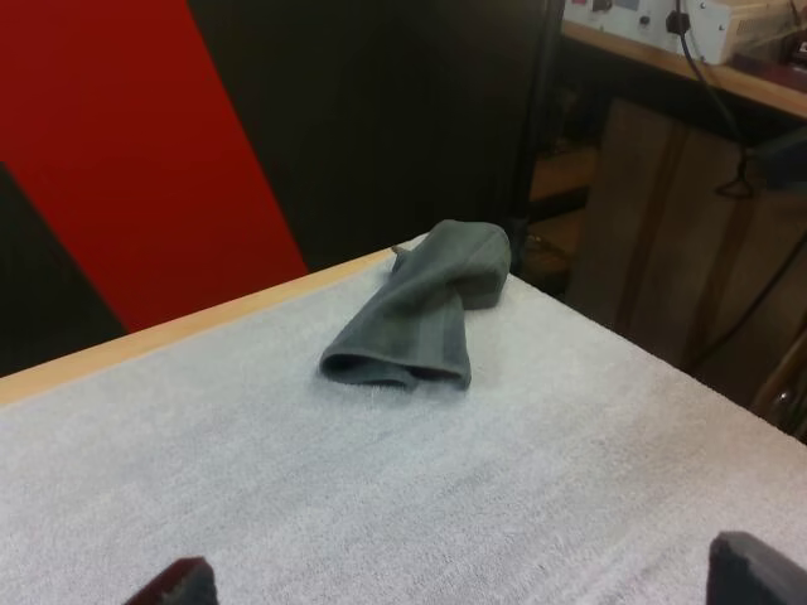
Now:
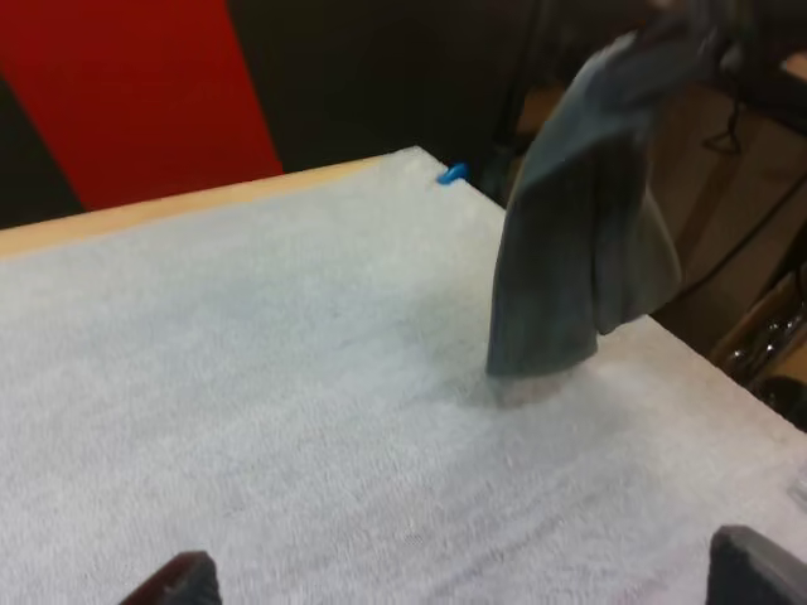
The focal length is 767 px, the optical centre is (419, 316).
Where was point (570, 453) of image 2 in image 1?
[621, 524]
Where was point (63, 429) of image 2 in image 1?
[117, 553]
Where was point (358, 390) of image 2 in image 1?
[400, 481]
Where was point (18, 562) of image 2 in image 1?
out of view
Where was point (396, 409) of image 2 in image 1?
[440, 497]
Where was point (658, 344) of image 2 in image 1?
[697, 401]
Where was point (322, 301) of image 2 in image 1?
[356, 396]
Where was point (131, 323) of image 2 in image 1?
[175, 439]
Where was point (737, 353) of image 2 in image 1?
[782, 395]
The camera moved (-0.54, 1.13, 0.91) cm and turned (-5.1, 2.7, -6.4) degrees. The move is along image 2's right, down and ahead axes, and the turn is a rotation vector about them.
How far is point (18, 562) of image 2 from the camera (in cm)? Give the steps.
Same point in image 1: out of view, so can't triangulate
Depth by eye ~ 35.2 cm
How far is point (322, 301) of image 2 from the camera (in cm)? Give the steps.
Same point in image 1: (356, 396)
Lens distortion: small
Corrected for the turn = (356, 396) rotated by (5.1, -2.7, 6.4) degrees = (315, 318)
Parallax in y = 318 - 301 = 17 px
Pixels from centre = 318 - 316 = 2 px
Depth = (focal length * move down - pixels from centre * move ahead) / parallax = (767 * 1.13 - 2 * 0.91) / 17 = (866.71 - 1.82) / 17 = 864.89 / 17 = 50.9 cm
